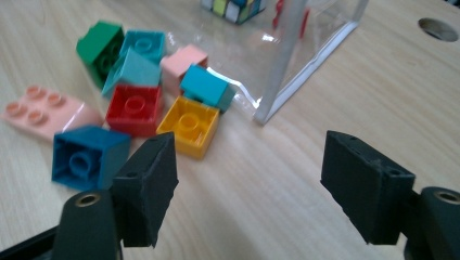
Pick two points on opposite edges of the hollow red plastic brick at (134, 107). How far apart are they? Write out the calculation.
Real size ≈ 3.5 cm
Edges: (132, 135), (137, 87)
Size in the image = √((137 − 132)² + (135 − 87)²) = 48 px
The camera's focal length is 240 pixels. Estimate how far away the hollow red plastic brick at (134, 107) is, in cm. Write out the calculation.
Distance = focal length × real size ÷ size in the image = 240 × 3.5 ÷ 48 = 17.5 cm
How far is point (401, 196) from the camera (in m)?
0.07
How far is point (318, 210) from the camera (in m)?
0.16
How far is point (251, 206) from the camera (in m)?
0.15
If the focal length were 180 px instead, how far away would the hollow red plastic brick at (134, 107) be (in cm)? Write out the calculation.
Distance = focal length × real size ÷ size in the image = 180 × 3.5 ÷ 48 = 13.1 cm
